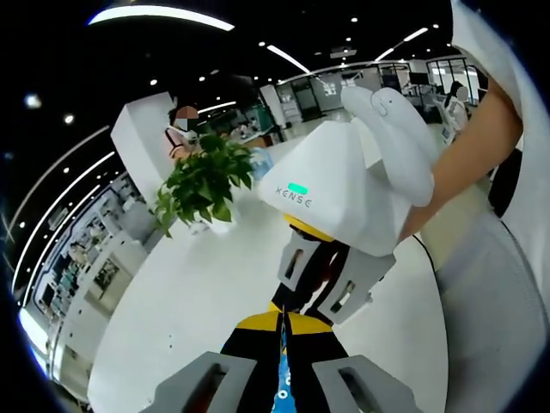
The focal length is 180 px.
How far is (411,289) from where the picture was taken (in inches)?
10.21

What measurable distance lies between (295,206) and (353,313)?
0.093 metres

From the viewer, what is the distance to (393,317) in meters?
0.240

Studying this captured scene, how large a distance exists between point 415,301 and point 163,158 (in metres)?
3.103

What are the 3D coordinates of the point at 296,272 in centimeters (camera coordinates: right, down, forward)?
(1.0, 4.1, 14.8)

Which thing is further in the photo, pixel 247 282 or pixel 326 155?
pixel 247 282

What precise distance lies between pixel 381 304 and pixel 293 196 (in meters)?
0.304

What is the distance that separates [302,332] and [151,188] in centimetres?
323.2

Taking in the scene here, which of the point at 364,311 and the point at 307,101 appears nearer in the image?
the point at 364,311

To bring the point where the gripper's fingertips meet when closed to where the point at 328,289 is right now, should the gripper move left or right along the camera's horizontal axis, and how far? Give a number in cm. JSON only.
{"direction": "right", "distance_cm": 2.9}

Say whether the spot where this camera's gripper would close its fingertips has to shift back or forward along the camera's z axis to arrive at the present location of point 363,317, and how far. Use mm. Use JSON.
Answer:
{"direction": "forward", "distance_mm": 150}

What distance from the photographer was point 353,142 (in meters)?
0.063

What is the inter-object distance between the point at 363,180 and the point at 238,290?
42.3 centimetres

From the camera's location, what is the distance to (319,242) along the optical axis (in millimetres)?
133

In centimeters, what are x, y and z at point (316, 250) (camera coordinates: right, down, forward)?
(2.4, 2.1, 13.5)

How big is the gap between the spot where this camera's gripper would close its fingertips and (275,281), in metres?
0.296

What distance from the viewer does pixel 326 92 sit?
4588mm

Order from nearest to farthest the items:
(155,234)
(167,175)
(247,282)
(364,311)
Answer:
(364,311)
(247,282)
(155,234)
(167,175)

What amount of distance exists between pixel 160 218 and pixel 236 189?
1.664ft

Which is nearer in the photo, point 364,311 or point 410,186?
point 410,186

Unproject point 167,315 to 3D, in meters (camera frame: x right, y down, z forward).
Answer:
(-0.361, 0.280, 0.415)

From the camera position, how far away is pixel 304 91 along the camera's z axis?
183.34 inches

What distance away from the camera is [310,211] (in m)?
0.065

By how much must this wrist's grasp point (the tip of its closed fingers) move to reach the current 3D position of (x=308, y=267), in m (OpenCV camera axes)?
(0.015, -0.024, 0.026)

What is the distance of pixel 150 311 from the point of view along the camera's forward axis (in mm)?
444

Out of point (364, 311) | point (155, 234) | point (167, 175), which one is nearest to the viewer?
point (364, 311)

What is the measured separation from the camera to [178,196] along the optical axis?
49.0 cm
